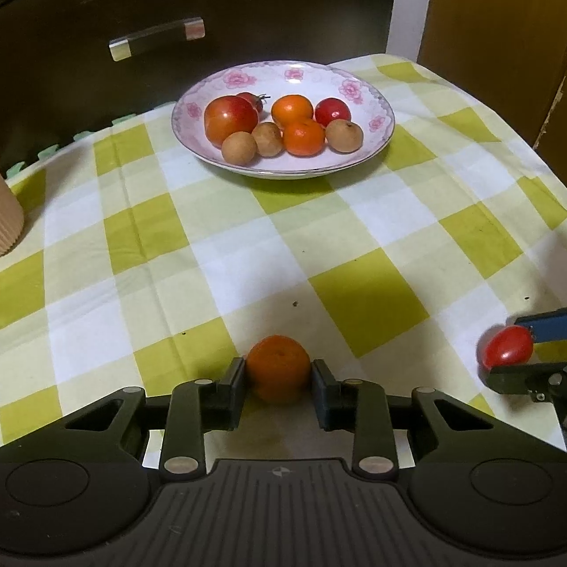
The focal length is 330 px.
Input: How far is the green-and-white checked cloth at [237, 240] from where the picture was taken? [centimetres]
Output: 22 centimetres
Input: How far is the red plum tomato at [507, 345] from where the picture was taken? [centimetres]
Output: 15 centimetres
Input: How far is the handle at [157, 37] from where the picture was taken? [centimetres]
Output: 22 centimetres
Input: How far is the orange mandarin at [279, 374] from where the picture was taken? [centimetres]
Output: 14 centimetres
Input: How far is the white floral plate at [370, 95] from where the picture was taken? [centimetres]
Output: 26 centimetres
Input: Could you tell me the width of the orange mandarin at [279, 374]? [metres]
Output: 0.03 metres
